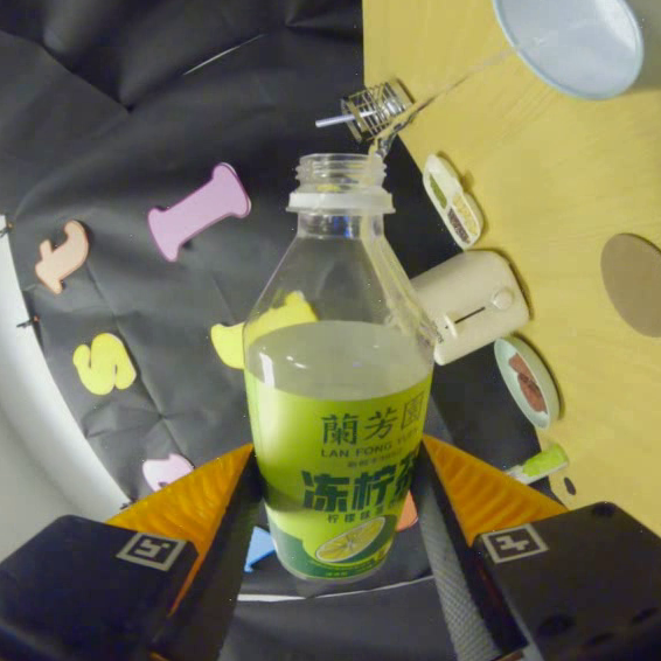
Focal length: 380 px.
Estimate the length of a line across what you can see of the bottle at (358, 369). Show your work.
Physical span ≈ 5.6 cm
Edge pixels: (244, 352), (430, 381)
Span in pixels = sqrt((430 - 244)^2 + (381 - 352)^2) = 188 px
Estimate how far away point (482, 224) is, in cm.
65.9
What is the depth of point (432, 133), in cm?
63.1
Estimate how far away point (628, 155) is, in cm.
20.3
